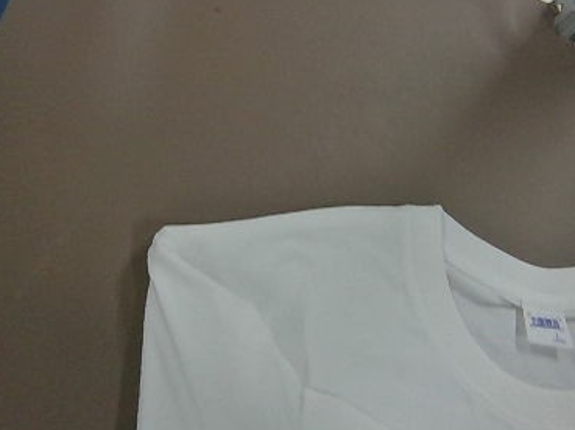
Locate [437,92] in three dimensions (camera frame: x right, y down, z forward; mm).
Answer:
(100, -82, 485)

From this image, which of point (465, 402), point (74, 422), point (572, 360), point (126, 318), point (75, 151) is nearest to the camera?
point (74, 422)

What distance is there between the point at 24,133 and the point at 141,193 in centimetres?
6.8

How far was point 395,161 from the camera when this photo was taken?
1.475ft

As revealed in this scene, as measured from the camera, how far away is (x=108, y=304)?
0.350 metres

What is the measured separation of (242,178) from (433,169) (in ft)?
0.422

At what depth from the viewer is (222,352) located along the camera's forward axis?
0.361m

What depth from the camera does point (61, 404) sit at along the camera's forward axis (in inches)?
12.81

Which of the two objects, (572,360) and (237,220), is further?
(572,360)

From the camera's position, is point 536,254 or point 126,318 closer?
point 126,318

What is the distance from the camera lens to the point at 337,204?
16.60 inches

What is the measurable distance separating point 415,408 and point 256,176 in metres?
0.150

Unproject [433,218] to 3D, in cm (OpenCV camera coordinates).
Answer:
(8.8, 0.2, 44.3)

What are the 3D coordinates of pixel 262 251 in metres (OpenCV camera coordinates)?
(-0.014, 0.020, 0.392)

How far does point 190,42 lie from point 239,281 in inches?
5.89

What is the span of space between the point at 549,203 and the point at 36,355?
331mm

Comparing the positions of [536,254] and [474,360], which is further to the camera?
[536,254]

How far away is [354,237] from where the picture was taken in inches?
16.42

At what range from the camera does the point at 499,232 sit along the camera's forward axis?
45.7 centimetres

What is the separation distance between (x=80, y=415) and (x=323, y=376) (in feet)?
0.401

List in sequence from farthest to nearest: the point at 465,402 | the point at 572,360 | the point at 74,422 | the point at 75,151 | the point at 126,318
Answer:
the point at 572,360 → the point at 465,402 → the point at 75,151 → the point at 126,318 → the point at 74,422

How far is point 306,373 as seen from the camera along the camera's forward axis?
0.374m

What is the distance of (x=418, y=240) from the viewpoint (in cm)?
43.2
